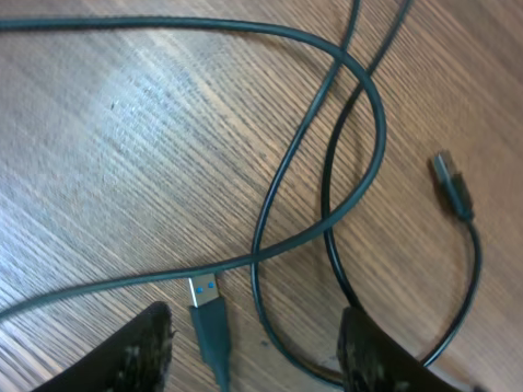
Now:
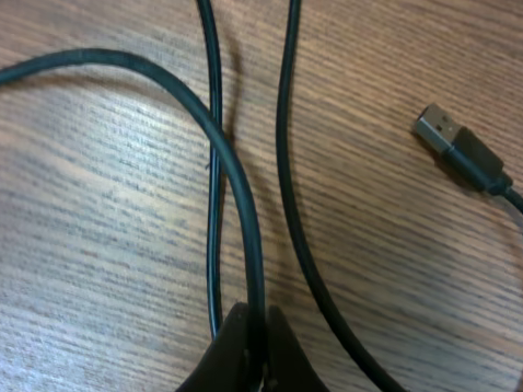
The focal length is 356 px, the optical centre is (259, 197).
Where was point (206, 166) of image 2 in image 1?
[294, 127]
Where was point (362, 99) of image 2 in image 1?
[405, 128]
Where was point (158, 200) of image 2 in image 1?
[253, 135]
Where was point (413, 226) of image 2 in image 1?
[403, 221]
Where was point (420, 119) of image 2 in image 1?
[438, 156]
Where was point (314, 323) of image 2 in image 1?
[318, 256]
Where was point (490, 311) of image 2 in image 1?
[428, 296]
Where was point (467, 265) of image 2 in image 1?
[426, 261]
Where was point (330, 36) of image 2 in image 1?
[402, 80]
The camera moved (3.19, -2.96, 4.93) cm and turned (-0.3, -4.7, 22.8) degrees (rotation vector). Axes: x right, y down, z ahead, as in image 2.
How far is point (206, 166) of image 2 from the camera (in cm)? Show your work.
Same point in image 1: (294, 127)
Lens distortion: small
Without the rotation = (294, 127) rotated by (0.3, 4.7, -22.8) degrees = (292, 111)
Shift in x = 292 - 206 = 86 px
Pixels from centre = 292 - 259 = 33 px
Depth = (focal length * move right - pixels from centre * move ahead) / shift = (356 * 3.19 - 33 * 4.93) / 86 = (1135.64 - 162.69) / 86 = 972.95 / 86 = 11.3 cm
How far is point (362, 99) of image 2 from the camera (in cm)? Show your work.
Same point in image 1: (405, 128)
Lens distortion: small
Without the rotation = (405, 128) rotated by (0.3, 4.7, -22.8) degrees = (399, 65)
Shift in x = 399 - 362 = 37 px
Pixels from centre = 399 - 259 = 140 px
Depth = (focal length * move right - pixels from centre * move ahead) / shift = (356 * 3.19 - 140 * 4.93) / 37 = (1135.64 - 690.2) / 37 = 445.44 / 37 = 12.0 cm
